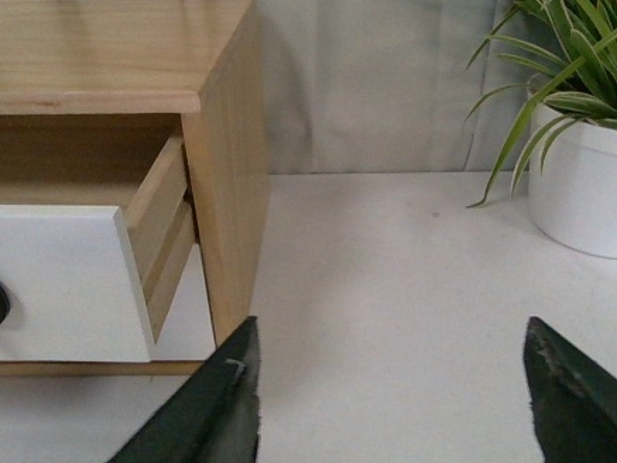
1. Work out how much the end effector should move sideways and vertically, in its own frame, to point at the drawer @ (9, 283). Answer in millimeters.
Move the gripper 137 millimeters left and 68 millimeters down.
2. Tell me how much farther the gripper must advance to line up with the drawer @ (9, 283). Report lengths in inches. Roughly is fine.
The drawer @ (9, 283) is 4 inches ahead.
